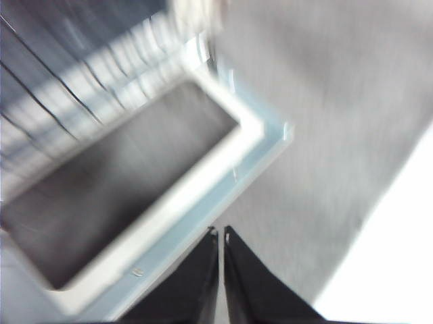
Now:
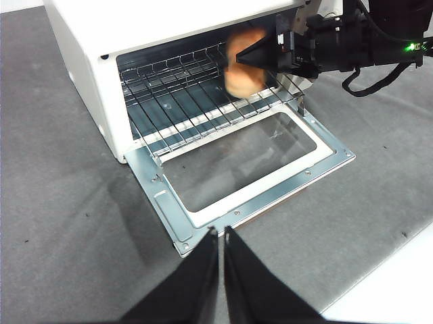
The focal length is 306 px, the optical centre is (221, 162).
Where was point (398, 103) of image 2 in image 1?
[332, 42]
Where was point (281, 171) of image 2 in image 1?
[197, 182]
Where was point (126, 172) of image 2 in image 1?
out of view
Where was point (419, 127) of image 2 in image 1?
[359, 72]
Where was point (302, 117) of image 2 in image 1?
[217, 83]
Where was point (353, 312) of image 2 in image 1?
out of view
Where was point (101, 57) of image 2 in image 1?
out of view
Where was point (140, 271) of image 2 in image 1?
out of view
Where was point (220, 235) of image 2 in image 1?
on the gripper
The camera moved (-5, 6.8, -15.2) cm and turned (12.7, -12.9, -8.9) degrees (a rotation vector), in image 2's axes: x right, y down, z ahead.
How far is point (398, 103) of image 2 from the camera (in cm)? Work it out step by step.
Match in image 1: (332, 42)
Lens distortion: small
Corrected for the turn = (332, 42) rotated by (-12.7, 12.9, 8.9) degrees = (423, 130)
Disparity in y = 130 - 103 = 27 px
Pixels from centre = 130 - 162 = -32 px
Depth = (focal length · move down - pixels from centre · move ahead) / disparity = (306 · 6.8 - (-32) · (-15.2)) / 27 = (2080.8 - 486.4) / 27 = 1594.4 / 27 = 59.1 cm
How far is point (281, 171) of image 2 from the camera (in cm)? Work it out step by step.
Match in image 1: (197, 182)
Lens distortion: small
Corrected for the turn = (197, 182) rotated by (-12.7, 12.9, 8.9) degrees = (258, 254)
Disparity in y = 254 - 171 = 83 px
Pixels from centre = 254 - 162 = 92 px
Depth = (focal length · move down - pixels from centre · move ahead) / disparity = (306 · 6.8 - 92 · (-15.2)) / 83 = (2080.8 - (-1398.4)) / 83 = 3479.2 / 83 = 41.9 cm
